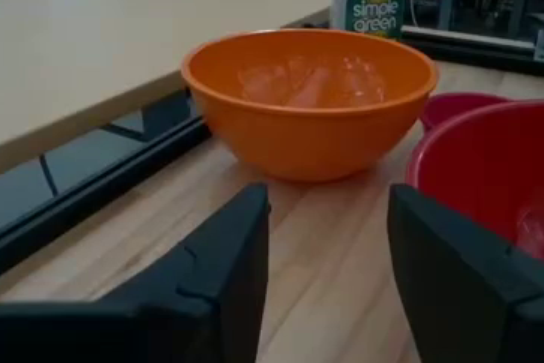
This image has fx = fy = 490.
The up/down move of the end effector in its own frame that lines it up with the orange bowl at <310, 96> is 0.090 m down.
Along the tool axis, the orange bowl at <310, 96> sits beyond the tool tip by 0.390 m.
